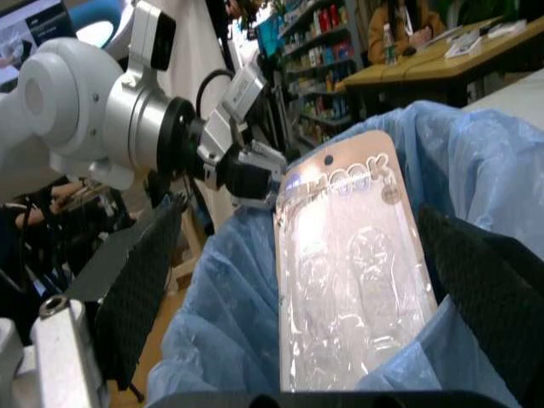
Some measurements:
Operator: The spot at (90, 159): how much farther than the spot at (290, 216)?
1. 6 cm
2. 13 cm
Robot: 1
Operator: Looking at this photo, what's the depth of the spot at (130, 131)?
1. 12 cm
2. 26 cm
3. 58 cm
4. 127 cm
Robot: 2
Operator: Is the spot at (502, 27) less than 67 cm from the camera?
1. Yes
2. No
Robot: 2
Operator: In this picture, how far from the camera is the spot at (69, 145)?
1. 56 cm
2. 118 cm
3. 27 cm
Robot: 3
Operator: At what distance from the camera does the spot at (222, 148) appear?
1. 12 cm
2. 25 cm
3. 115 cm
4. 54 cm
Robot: 2
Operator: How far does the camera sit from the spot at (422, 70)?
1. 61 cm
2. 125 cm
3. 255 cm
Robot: 2
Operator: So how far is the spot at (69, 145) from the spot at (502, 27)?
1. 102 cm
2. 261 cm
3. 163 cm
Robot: 3
